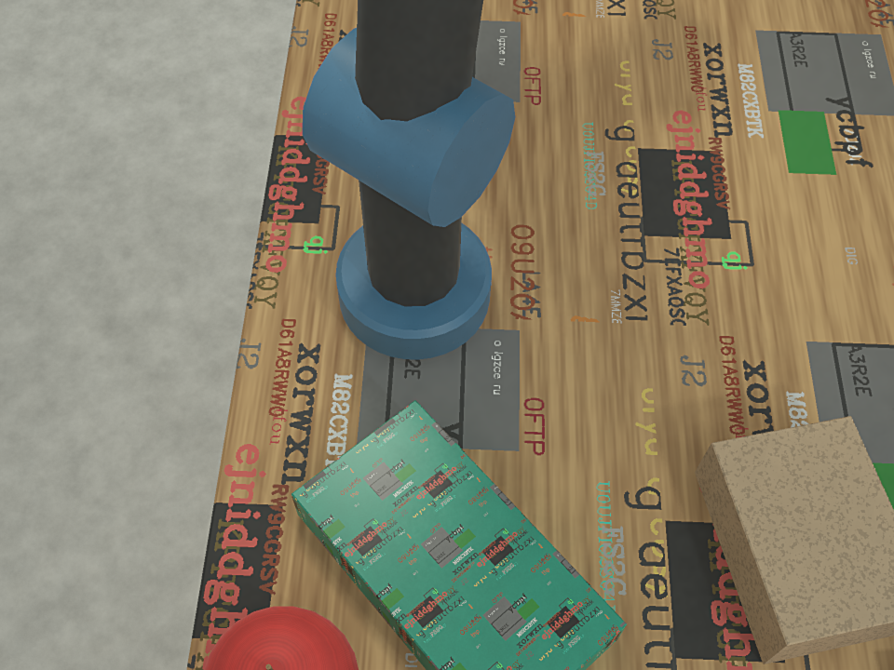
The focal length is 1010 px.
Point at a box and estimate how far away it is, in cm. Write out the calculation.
Pixel: (452, 556)
Edges: (390, 626), (516, 508)
Apparent span = √((516 - 390)² + (626 - 508)²) = 173 px
Physical span ≈ 9.6 cm
Distance = focal length · physical span / apparent span = 1010 · 9.6 / 173 = 56.0 cm
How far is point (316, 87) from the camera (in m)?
0.521
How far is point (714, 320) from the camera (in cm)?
68.5
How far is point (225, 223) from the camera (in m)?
1.839
